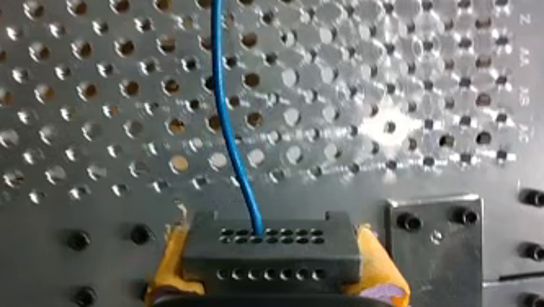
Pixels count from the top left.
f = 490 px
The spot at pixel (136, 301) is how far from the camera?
Roughly 25.3 cm from the viewpoint.
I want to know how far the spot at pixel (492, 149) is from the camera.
Estimated at 26.5 cm.
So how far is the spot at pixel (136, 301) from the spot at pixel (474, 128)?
I'd say 20.0 cm.
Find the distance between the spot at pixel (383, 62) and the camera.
The depth is 25.4 cm.
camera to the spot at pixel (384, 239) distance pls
26.5 cm from the camera.
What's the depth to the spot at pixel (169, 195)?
The depth is 25.0 cm.
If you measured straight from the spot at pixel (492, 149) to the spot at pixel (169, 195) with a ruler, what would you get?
It's about 17.2 cm.
